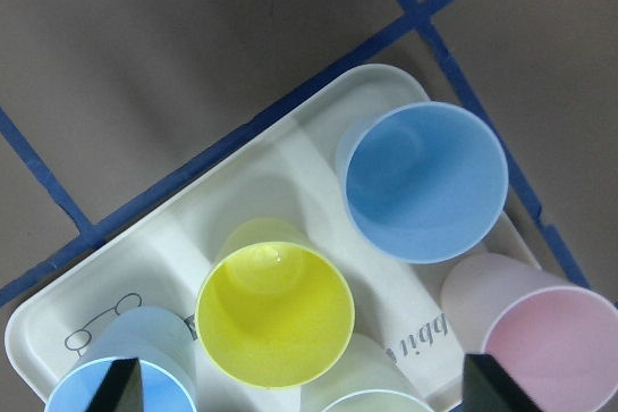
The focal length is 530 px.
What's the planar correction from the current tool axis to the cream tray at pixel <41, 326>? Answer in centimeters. 15.2 cm to the left / 5.6 cm down.
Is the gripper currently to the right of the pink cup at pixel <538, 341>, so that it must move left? No.
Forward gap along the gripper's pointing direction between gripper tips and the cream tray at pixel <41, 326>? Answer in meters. 0.169 m.
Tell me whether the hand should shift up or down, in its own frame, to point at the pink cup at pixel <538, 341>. Down.
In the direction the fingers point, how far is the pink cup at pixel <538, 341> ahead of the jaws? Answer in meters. 0.139 m.
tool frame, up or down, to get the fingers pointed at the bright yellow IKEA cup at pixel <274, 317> Down.
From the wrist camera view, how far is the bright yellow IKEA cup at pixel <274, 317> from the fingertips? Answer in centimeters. 15.1 cm.
